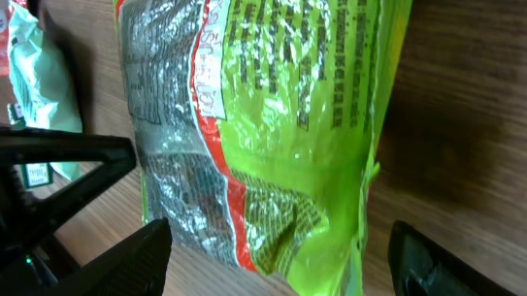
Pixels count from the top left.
Moving straight along its axis, the tool tip reaches the level of the pale green packet @ (261, 49) after 0.9 centimeters.
To point right at the pale green packet @ (261, 49), I need to shift 0.4 centimeters to the left and 5.4 centimeters up.
